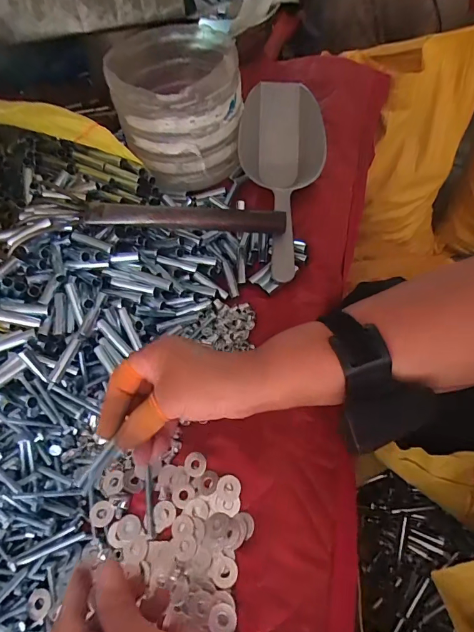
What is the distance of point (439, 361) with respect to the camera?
0.985ft

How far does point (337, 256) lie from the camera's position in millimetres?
483

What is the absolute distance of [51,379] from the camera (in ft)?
1.311

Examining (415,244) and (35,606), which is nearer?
(35,606)

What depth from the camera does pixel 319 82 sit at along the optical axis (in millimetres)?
660

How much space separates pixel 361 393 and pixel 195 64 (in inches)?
18.43

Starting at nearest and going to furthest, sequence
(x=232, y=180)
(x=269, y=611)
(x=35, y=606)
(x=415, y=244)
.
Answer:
(x=269, y=611) < (x=35, y=606) < (x=232, y=180) < (x=415, y=244)

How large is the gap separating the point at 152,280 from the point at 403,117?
21.80 inches

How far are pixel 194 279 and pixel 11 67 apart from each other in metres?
0.541

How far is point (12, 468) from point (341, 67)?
2.285ft

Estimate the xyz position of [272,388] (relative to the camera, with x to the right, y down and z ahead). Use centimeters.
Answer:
(2.5, 5.2, 29.5)

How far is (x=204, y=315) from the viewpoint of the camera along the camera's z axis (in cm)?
46.2

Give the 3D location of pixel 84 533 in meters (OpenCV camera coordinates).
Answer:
(-0.135, 0.192, 0.362)

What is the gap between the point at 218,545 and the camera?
0.341m

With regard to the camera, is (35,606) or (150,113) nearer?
(35,606)

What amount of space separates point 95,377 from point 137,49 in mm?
403

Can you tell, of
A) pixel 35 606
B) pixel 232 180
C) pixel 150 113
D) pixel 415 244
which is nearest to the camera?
pixel 35 606

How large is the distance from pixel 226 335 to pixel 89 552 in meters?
0.234

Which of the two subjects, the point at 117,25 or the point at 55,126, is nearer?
the point at 55,126

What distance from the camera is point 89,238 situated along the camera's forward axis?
1.424ft

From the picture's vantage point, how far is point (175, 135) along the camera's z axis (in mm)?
470

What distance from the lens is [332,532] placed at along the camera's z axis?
1.101ft

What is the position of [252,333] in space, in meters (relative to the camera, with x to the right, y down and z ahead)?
(0.016, 0.019, 0.427)
